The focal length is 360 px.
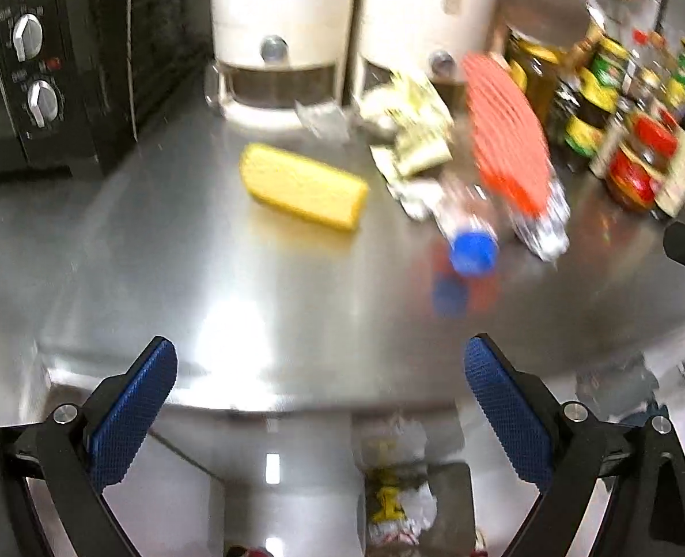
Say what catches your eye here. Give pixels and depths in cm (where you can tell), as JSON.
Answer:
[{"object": "steel bin", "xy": [417, 513]}, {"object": "red ribbed packet", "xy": [509, 138], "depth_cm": 20.9}, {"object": "yellow sponge", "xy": [302, 192], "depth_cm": 24.7}, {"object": "blue cap", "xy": [471, 251], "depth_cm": 21.3}, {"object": "steel counter", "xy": [148, 271], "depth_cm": 21.5}, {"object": "black toaster oven", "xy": [6, 40]}]

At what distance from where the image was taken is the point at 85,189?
0.860ft

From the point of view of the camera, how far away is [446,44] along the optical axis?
0.956ft

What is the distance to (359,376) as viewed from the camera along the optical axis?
188 millimetres

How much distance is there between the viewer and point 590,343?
212 millimetres

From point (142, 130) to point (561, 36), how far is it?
51.2 cm

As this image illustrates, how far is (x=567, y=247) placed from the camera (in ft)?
0.92

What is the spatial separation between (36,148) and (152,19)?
0.19 metres

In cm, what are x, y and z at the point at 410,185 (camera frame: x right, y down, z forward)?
(5.6, -7.5, 27.7)

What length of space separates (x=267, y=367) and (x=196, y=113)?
1.112 feet

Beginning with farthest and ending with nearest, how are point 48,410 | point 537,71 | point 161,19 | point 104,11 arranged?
point 537,71, point 161,19, point 104,11, point 48,410

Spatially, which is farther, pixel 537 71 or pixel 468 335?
pixel 537 71

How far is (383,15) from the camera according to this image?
291 mm

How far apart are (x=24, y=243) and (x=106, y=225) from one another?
8.7 centimetres

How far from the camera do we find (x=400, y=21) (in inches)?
11.23

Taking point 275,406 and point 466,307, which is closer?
point 275,406

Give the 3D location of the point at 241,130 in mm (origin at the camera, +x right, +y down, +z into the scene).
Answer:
(-109, -160, 351)

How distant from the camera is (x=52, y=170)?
26.6cm
